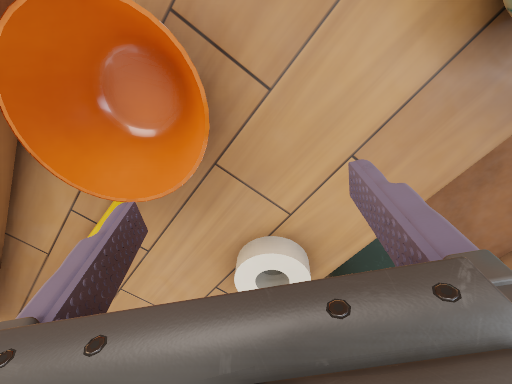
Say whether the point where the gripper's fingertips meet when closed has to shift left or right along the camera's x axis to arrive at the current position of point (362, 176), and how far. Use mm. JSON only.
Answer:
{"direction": "right", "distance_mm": 54}

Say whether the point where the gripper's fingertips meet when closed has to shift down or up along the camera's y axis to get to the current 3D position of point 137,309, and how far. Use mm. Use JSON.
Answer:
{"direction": "down", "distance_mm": 24}

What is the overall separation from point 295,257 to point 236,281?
0.226 feet

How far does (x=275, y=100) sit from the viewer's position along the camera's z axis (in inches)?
9.06

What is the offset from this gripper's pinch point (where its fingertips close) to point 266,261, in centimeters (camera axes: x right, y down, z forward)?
(1.7, 6.6, 13.3)

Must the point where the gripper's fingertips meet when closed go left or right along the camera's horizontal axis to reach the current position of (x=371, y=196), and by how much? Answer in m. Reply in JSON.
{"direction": "right", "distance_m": 0.054}

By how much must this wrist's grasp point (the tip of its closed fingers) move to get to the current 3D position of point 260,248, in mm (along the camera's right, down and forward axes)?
(11, 53, 137)

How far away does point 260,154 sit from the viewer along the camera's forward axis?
255 millimetres

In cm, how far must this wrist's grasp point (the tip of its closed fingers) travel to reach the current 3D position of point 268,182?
11.9

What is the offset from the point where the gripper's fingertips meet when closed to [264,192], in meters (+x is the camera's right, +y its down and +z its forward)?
(0.015, -0.003, 0.123)

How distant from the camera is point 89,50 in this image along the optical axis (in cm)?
20.5

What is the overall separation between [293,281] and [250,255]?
5.4 centimetres

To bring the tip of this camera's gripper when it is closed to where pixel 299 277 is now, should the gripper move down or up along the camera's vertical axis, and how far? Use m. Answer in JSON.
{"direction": "down", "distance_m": 0.084}

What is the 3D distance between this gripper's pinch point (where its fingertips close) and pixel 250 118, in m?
0.11

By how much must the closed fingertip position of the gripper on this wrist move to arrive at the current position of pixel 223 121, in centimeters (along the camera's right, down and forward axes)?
(-2.0, -6.2, 8.9)

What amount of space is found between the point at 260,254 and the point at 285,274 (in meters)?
0.06

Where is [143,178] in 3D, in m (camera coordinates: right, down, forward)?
(-0.086, -0.010, 0.220)

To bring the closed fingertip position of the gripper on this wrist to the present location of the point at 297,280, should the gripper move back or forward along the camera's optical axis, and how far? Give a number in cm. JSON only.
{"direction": "forward", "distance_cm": 14.5}

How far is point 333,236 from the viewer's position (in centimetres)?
29.8

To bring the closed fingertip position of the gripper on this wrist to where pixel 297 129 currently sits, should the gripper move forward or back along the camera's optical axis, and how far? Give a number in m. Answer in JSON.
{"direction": "forward", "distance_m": 0.089}
